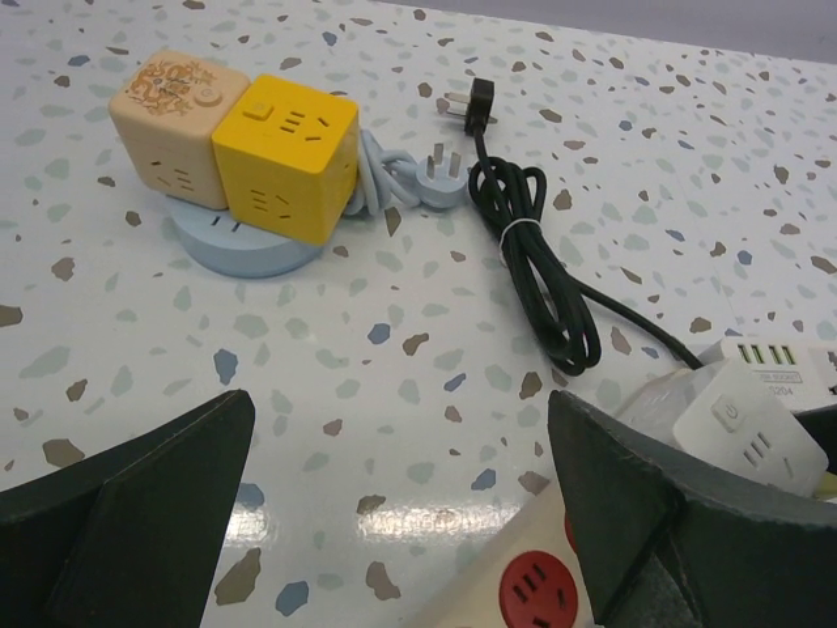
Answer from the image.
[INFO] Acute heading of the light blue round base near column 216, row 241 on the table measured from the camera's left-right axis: 10°
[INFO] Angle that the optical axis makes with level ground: 57°
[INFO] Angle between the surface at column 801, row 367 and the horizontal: 1°
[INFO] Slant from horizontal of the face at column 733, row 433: 9°
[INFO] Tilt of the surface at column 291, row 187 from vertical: 1°
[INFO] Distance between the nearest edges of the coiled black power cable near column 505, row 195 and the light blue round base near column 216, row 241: 107 millimetres
